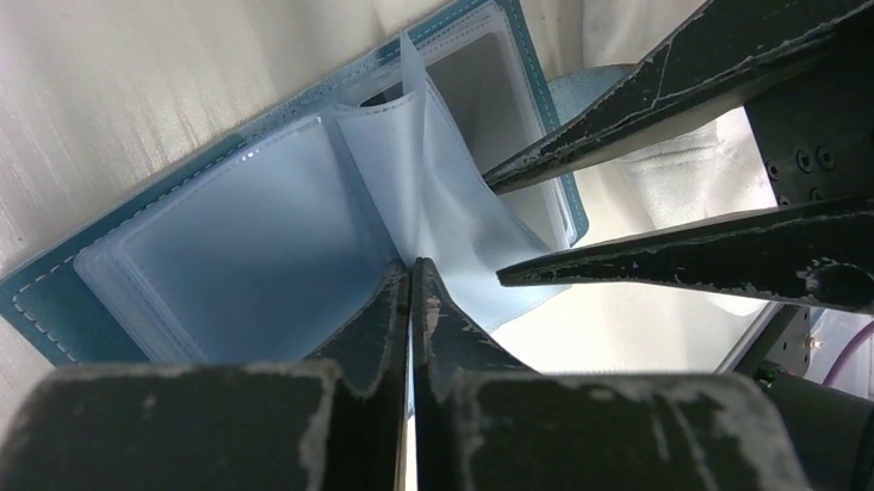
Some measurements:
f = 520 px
The sideways correction needed to align the end effector with the blue card holder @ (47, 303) is 7.5 cm left.
